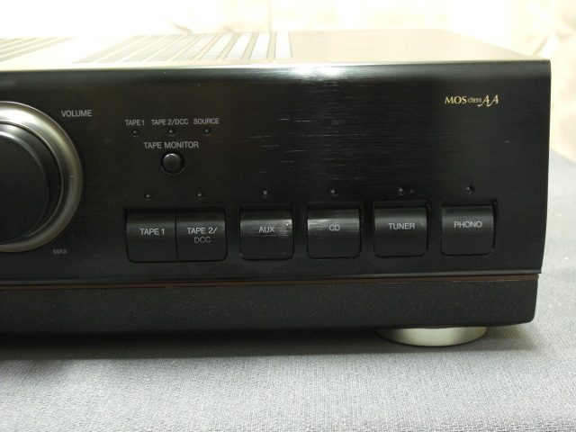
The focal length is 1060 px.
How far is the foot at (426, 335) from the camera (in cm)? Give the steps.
Opposite edges: (378, 333), (486, 331)
Real span ≈ 5.2 cm
Span in the image = √((486 − 378)² + (333 − 331)²) = 108 px
Distance from the camera = focal length × real span ÷ span in the image = 1060 × 5.2 ÷ 108 = 51.0 cm
